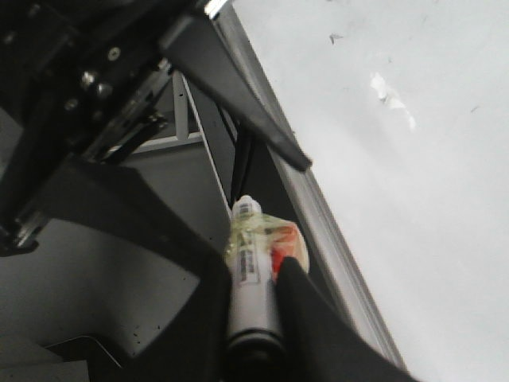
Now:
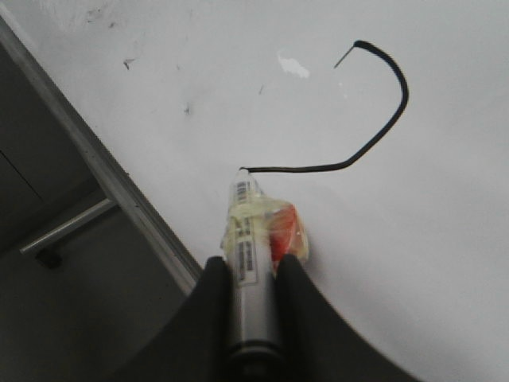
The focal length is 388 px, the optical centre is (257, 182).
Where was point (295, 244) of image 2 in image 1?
moved
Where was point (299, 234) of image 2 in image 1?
moved
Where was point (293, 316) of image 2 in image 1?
on the gripper
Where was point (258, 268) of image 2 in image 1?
moved
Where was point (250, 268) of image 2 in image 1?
moved
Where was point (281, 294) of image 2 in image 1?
on the gripper
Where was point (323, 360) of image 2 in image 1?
on the gripper
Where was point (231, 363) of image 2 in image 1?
on the gripper
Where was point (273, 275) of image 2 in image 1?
on the gripper
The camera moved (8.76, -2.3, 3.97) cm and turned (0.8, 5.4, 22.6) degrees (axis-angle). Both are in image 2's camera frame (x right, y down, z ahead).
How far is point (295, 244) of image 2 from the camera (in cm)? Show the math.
Match in image 1: it moved, so can't triangulate
Depth by eye ≈ 13.8 cm
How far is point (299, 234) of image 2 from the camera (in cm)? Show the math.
Match in image 1: it moved, so can't triangulate
Depth by eye ≈ 14.3 cm
